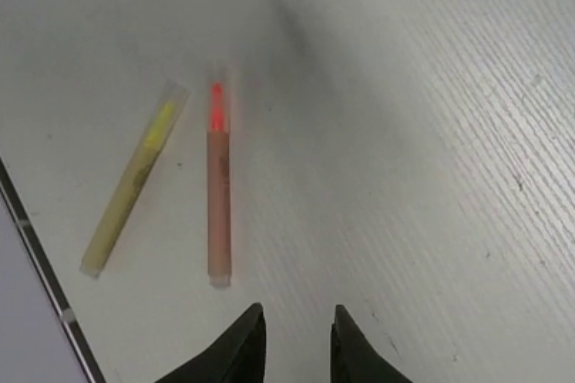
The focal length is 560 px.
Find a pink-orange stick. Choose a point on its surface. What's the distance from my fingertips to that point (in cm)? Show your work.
Where the fingertips would meet: pixel (297, 318), depth ~ 14.9 cm
Pink-orange stick: pixel (217, 137), depth ~ 30.2 cm
Forward = object depth - fingertip depth = 30.2 - 14.9 = 15.3 cm
Right of the fingertips ~ -5.0 cm
Down from the fingertips ~ -8.1 cm
Distance = sqrt(forward**2 + right**2 + down**2) = sqrt(15.3**2 + (-5.0)**2 + (-8.1)**2) = 18.0 cm
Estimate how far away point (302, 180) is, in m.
0.290
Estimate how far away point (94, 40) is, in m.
0.322
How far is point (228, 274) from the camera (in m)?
0.299
